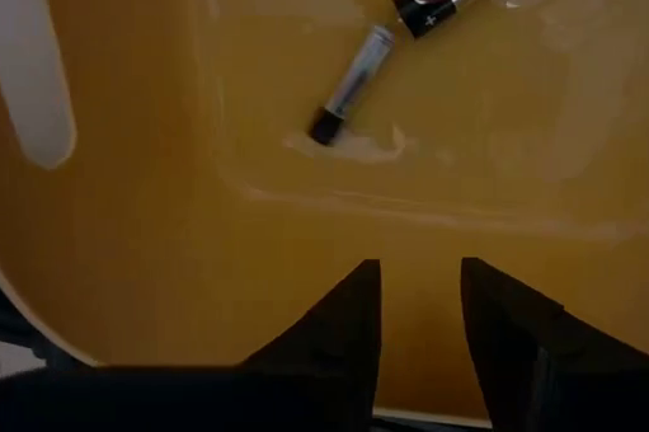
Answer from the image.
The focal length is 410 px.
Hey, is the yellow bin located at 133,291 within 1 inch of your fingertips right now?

Nope

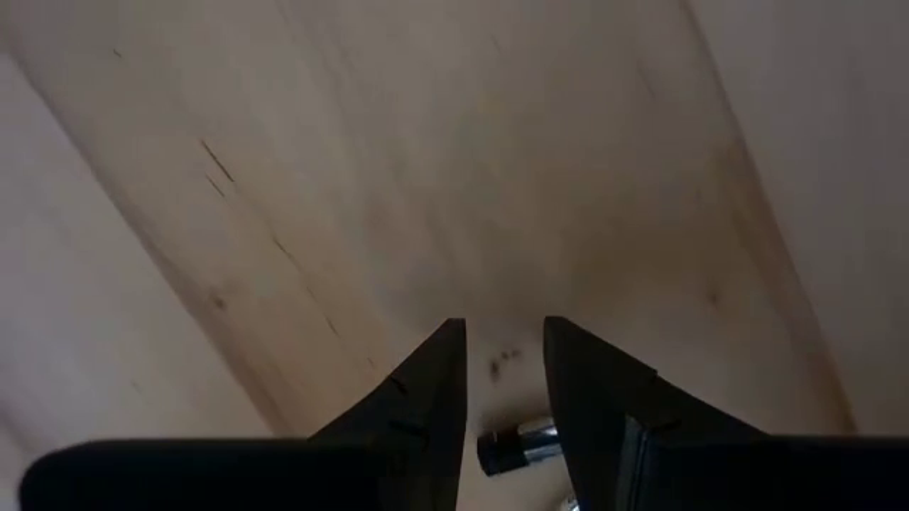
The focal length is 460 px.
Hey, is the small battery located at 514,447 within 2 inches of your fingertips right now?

Yep

